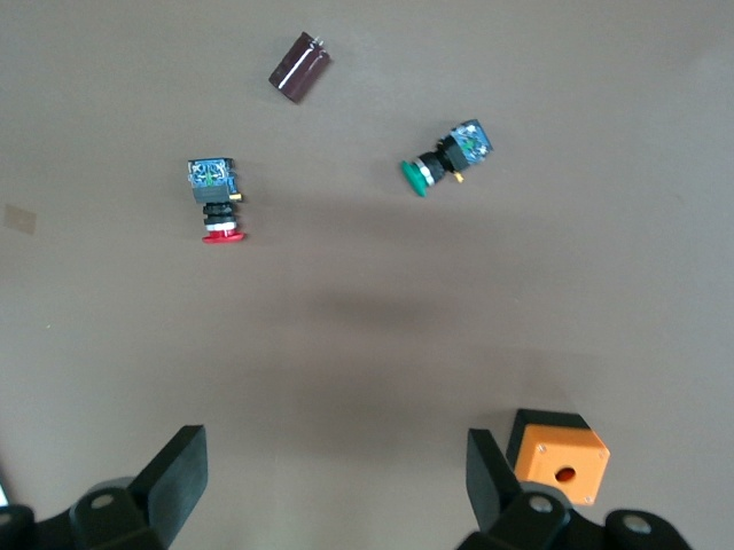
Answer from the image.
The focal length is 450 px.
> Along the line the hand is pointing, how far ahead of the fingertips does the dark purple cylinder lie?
I'd say 23.9 centimeters.
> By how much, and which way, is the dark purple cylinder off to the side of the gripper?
It comes to 4.1 centimeters to the left.
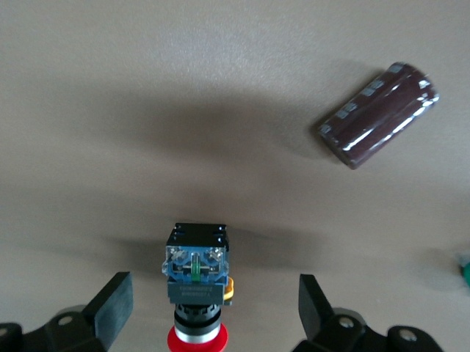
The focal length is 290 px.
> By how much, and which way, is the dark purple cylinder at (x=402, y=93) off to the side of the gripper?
It comes to 9.1 centimeters to the right.
